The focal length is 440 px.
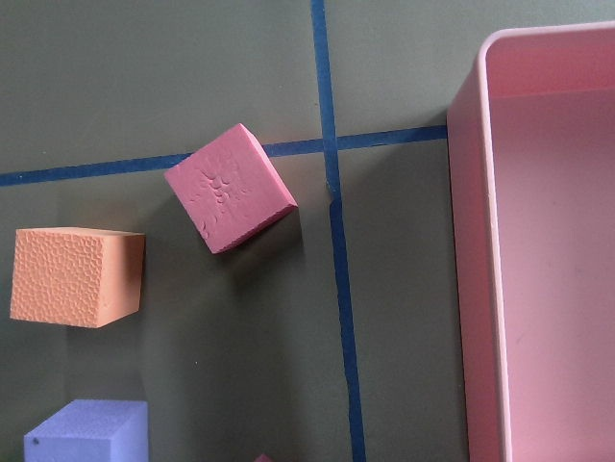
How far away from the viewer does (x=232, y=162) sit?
28.2 centimetres

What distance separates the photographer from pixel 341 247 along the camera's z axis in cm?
33.7

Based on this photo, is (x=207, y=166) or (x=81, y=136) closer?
(x=207, y=166)

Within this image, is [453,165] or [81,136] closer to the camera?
[453,165]

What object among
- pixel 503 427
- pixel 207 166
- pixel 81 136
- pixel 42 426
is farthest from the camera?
pixel 81 136

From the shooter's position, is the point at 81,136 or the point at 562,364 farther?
the point at 81,136

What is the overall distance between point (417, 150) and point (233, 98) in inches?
5.68

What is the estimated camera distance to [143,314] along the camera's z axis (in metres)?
0.348

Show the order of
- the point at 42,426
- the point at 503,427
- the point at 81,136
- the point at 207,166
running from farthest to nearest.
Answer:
the point at 81,136 → the point at 42,426 → the point at 207,166 → the point at 503,427

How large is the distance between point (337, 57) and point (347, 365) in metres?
0.233

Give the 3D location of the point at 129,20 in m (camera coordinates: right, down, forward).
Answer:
(-0.139, -0.161, 0.342)

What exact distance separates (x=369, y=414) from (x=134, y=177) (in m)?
0.257

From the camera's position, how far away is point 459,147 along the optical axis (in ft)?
0.960

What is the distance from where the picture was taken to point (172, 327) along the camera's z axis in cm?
34.7

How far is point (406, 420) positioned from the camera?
0.338 meters

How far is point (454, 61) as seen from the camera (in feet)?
1.077

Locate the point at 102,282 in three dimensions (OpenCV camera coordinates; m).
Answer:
(-0.134, 0.034, 0.289)

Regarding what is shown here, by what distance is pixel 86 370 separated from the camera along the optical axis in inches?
13.88

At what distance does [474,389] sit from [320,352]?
0.366ft

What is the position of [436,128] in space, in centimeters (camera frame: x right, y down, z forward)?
(9.5, -7.5, 33.1)

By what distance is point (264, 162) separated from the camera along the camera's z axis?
283 mm

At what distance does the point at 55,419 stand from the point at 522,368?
34.2 cm

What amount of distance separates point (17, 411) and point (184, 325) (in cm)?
15.7
